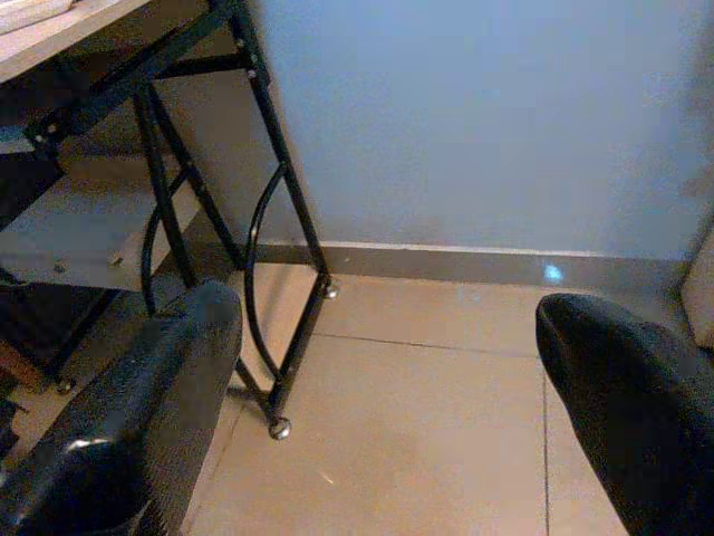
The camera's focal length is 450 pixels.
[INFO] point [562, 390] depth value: 9.2 cm
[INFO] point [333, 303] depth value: 107.2 cm
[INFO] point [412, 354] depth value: 92.4 cm
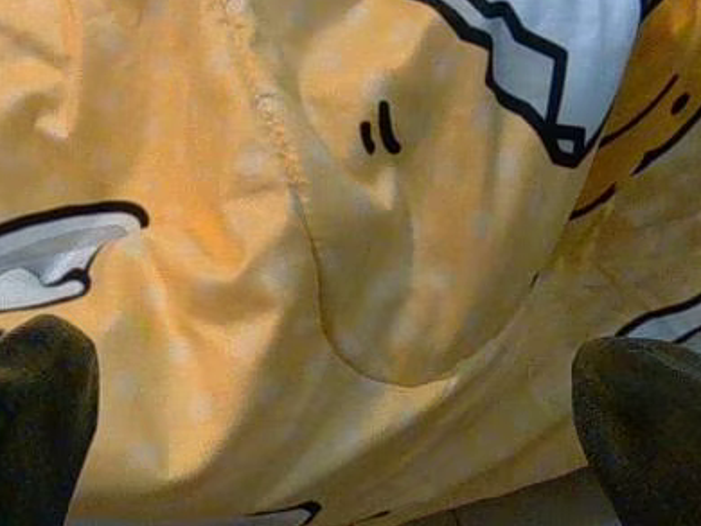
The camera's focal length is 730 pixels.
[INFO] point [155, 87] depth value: 33.9 cm
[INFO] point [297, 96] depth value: 33.1 cm
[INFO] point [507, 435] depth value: 47.5 cm
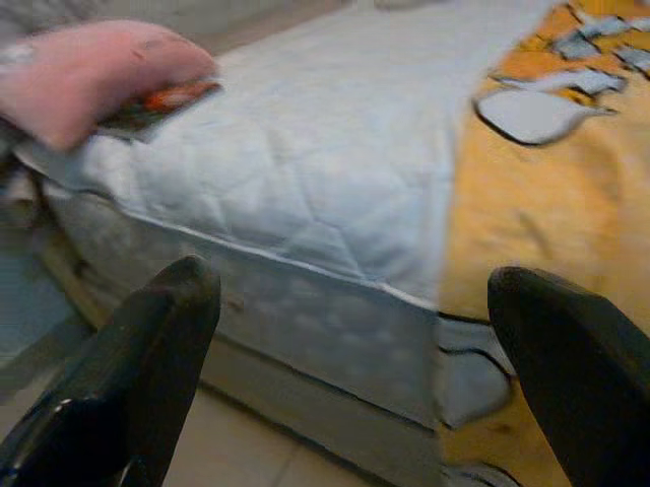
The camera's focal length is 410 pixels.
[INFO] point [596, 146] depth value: 33.8 cm
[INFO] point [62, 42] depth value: 75.4 cm
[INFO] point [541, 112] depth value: 41.2 cm
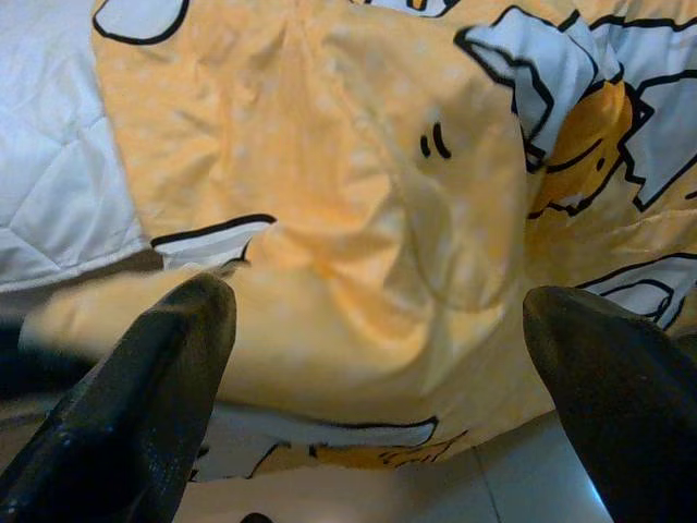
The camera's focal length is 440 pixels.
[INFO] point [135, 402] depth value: 6.1 cm
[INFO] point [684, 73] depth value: 33.3 cm
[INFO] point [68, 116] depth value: 37.9 cm
